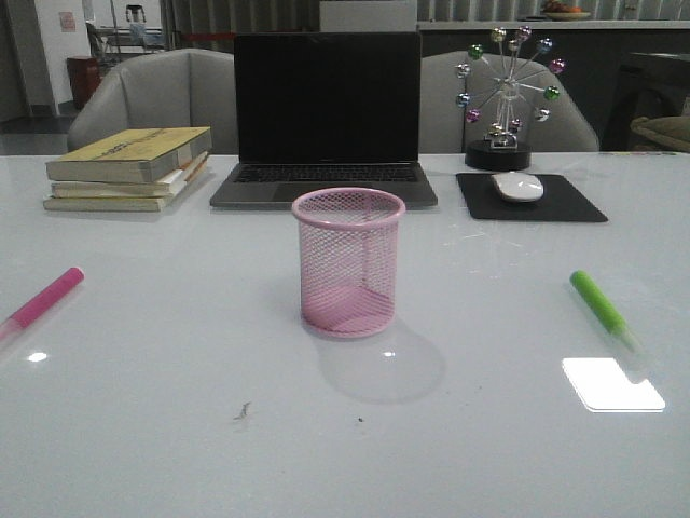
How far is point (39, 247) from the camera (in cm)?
59.9
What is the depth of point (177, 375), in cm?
38.4
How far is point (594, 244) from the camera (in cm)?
59.4
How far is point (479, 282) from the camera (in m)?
0.51
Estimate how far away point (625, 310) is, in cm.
46.2
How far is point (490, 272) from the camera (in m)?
0.53
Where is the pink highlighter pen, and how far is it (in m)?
(76, 275), 0.497 m
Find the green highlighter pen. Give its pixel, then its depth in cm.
(611, 317), 41.4 cm
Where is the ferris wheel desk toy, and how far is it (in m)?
(518, 73), 1.121 m
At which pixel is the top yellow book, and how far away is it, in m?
(141, 158), 0.687 m
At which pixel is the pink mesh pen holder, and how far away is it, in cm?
(349, 236), 38.5 cm
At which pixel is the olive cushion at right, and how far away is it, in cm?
(674, 131), 154.8 cm
